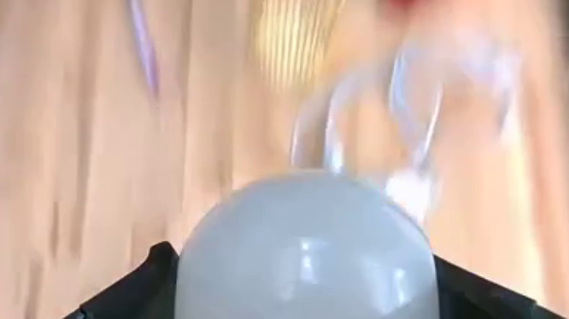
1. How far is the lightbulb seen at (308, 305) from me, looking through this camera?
approximately 8.3 cm
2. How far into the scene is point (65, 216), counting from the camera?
approximately 40.5 cm
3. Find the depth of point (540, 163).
approximately 43.6 cm
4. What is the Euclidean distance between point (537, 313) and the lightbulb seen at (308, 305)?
approximately 3.6 cm
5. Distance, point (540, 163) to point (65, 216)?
approximately 42.1 cm
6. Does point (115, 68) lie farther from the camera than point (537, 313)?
yes
